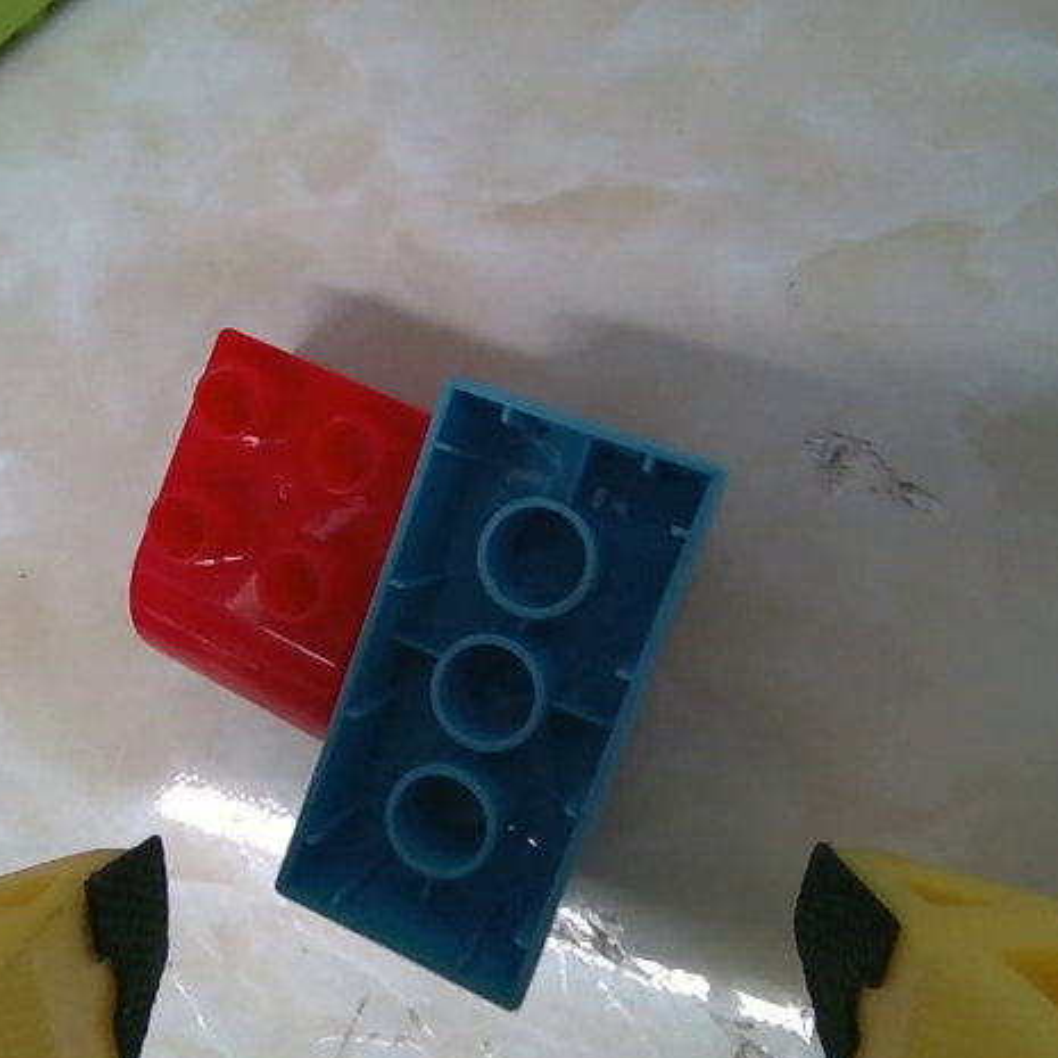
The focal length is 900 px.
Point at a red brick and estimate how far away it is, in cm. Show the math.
Location: (274, 535)
Edges: (215, 682), (327, 369)
Size in pixels = √((327 − 215)² + (682 − 369)²) = 332 px
True size ≈ 4.3 cm
Depth = focal length × true size ÷ size in pixels = 900 × 4.3 ÷ 332 = 11.7 cm
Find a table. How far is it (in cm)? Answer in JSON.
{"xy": [929, 274], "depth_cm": 10.6}
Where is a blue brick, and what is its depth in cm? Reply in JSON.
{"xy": [501, 717], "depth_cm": 10.4}
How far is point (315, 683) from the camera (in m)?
0.109
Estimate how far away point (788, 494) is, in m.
0.111
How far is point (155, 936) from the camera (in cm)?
9.3
